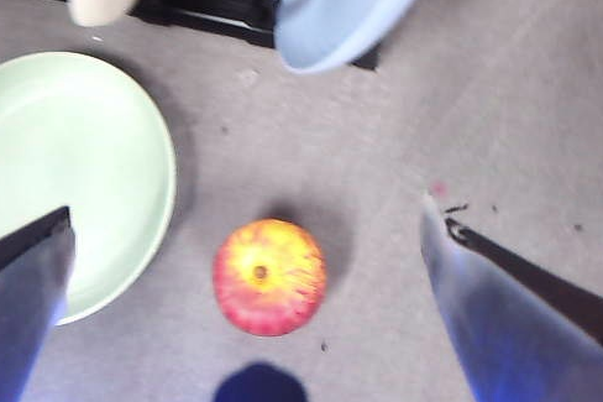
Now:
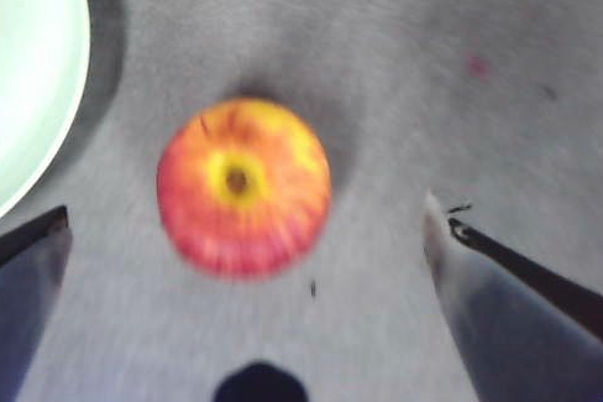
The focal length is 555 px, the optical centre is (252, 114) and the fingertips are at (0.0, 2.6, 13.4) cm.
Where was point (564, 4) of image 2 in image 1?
[503, 141]
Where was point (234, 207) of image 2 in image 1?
[258, 288]
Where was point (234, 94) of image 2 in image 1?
[267, 210]
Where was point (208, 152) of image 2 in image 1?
[242, 253]
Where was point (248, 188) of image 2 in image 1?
[267, 277]
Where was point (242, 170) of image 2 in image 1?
[263, 265]
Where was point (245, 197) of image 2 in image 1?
[265, 282]
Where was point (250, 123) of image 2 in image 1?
[268, 234]
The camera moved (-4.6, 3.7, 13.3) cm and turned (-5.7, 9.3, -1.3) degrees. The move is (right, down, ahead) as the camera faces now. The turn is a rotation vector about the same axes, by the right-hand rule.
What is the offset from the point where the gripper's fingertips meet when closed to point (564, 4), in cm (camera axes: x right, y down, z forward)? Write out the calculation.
Same point in image 1: (503, 141)
Lens distortion: small
With the camera's turn undone = (503, 141) rotated by (5.7, -9.3, 1.3) degrees = (401, 90)
Parallax in x = 401 - 564 = -163 px
Pixels from centre = 401 - 252 = 149 px
Depth = (focal length * move right - pixels from centre * move ahead) / parallax = (555 * (-4.6) - 149 * 13.3) / (-163) = (-2553 - 1981.7) / (-163) = -4534.7 / (-163) = 27.8 cm
Right of the camera = (x - centre x) * depth / focal length = (564 - 252) * 27.8 / 555 = 15.6 cm
Down from the camera = (y - centre y) * depth / focal length = (4 - 114) * 27.8 / 555 = -5.5 cm
From the fingertips = (right, down, depth) - fingertips = (15.6, -5.5, 27.8) - (0.0, 2.6, 13.4) = (15.6, -8.1, 14.4) cm
Between the fingers? no
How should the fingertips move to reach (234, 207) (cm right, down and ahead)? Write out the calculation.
Same point in image 1: (258, 288)
Lens distortion: small
With the camera's turn undone = (258, 288) rotated by (5.7, -9.3, 1.3) degrees = (165, 230)
Parallax in x = 165 - 234 = -69 px
Pixels from centre = 165 - 252 = -87 px
Depth = (focal length * move right - pixels from centre * move ahead) / parallax = (555 * (-4.6) - (-87) * 13.3) / (-69) = (-2553 - (-1157.1)) / (-69) = -1395.9 / (-69) = 20.2 cm
Right of the camera = (x - centre x) * depth / focal length = (234 - 252) * 20.2 / 555 = -0.7 cm
Down from the camera = (y - centre y) * depth / focal length = (207 - 114) * 20.2 / 555 = 3.4 cm
From the fingertips = (right, down, depth) - fingertips = (-0.7, 3.4, 20.2) - (0.0, 2.6, 13.4) = (-0.7, 0.8, 6.8) cm
Between the fingers? no
